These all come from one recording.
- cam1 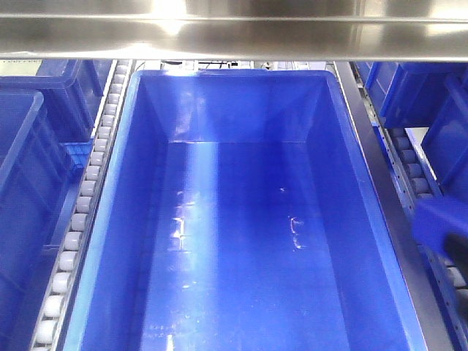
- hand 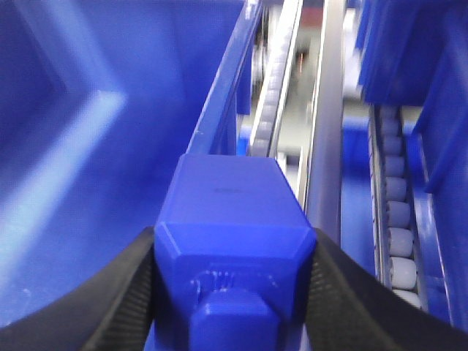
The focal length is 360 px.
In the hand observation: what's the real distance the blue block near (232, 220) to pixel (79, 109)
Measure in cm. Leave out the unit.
53.0
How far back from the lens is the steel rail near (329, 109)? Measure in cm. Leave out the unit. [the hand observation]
51.0
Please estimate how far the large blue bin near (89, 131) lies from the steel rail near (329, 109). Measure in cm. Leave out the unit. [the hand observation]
34.4
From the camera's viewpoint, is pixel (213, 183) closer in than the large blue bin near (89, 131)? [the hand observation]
Yes.
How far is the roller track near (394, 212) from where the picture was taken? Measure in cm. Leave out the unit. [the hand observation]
42.7
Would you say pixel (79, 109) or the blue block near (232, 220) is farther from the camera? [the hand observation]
pixel (79, 109)
